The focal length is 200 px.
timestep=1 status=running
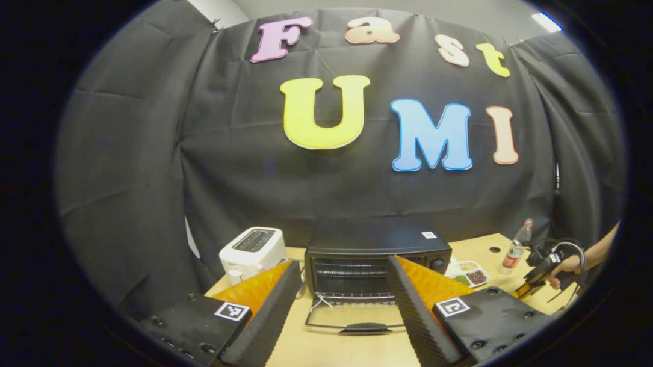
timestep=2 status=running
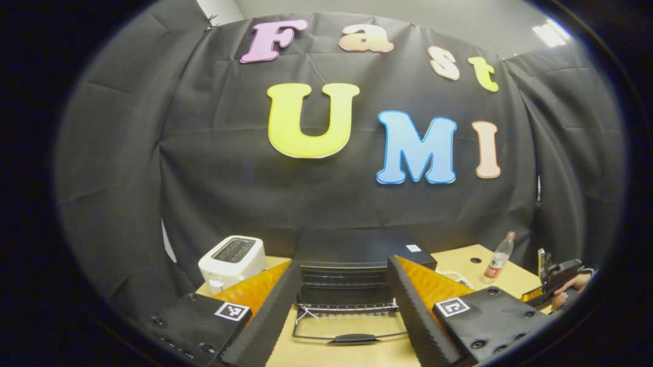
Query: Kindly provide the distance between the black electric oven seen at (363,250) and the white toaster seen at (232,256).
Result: 35.6 cm
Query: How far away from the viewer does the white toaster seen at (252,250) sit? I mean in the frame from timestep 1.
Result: 47.9 cm
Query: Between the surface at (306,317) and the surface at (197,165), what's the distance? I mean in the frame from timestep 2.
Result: 73.8 cm
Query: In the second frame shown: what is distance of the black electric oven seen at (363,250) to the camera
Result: 46.1 cm
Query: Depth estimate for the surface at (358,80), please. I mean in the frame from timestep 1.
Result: 64.2 cm
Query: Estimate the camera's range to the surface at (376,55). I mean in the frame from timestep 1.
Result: 61.5 cm
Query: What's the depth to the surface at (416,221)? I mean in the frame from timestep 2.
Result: 72.5 cm
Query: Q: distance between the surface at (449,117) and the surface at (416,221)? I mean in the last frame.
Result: 53.8 cm
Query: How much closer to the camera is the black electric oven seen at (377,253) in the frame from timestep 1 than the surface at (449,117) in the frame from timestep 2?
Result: 27.3 cm
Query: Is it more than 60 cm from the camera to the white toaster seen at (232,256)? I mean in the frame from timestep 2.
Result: no
